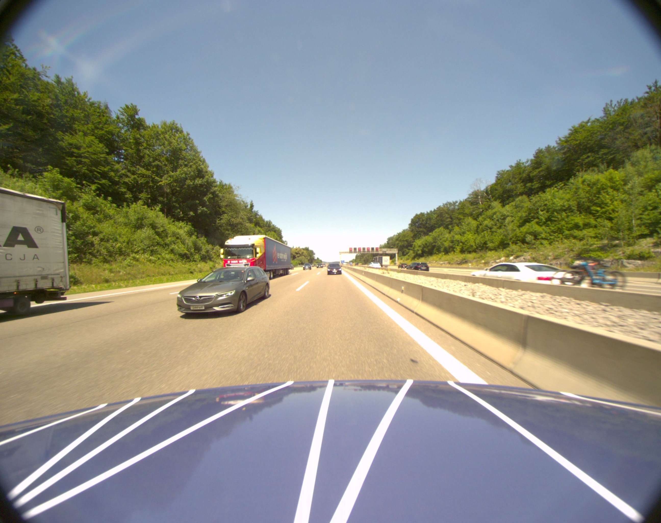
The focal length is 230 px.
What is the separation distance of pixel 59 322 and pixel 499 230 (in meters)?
61.1

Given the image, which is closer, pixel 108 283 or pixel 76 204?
pixel 108 283

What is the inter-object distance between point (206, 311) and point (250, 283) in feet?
6.21

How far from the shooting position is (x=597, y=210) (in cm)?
3133

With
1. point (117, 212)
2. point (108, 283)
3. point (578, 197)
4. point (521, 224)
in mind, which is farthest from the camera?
point (521, 224)

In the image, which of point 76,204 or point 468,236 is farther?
point 468,236

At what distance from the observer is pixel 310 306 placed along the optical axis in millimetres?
8857

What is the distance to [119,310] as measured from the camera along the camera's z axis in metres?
9.14

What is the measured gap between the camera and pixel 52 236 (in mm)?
8283

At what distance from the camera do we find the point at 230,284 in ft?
29.3

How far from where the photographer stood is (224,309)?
680 cm

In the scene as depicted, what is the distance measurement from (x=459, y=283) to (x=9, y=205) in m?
15.3

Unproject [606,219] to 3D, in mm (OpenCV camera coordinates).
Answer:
(36053, -5865, 30483)

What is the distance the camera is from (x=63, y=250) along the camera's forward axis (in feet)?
28.2

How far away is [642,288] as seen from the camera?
17.8 ft

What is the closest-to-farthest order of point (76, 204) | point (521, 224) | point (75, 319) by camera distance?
point (75, 319), point (76, 204), point (521, 224)

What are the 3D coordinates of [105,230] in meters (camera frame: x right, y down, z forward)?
(-22.98, -3.41, 23.55)

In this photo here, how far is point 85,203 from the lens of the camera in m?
24.7

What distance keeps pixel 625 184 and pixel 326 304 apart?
46.0m

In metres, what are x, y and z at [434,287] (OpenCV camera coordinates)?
(3.85, 0.89, 8.73)

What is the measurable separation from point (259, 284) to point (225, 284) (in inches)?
49.5

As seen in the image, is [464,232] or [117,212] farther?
[464,232]

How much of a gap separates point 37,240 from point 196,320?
6342 mm
